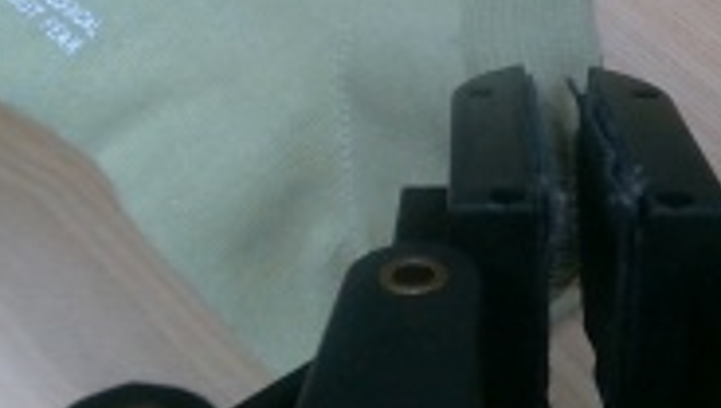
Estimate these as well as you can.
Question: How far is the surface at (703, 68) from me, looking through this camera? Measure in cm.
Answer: Approx. 22.2 cm

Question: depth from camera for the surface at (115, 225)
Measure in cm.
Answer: Approx. 22.6 cm

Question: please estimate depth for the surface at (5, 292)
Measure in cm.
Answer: Approx. 22.4 cm

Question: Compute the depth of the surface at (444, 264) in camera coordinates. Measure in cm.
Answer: Approx. 7.4 cm

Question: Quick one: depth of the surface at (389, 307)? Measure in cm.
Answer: Approx. 7.0 cm

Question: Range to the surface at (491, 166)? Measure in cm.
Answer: Approx. 8.2 cm

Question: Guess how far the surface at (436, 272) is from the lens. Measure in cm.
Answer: Approx. 7.3 cm

